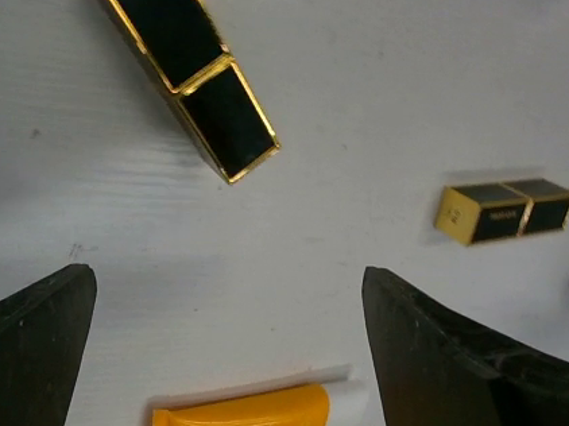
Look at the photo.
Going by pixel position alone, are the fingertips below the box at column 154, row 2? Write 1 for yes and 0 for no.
1
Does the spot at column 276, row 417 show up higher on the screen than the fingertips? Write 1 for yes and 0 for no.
0
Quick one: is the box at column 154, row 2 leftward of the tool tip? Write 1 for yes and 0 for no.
1
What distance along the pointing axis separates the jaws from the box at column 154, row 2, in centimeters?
5cm
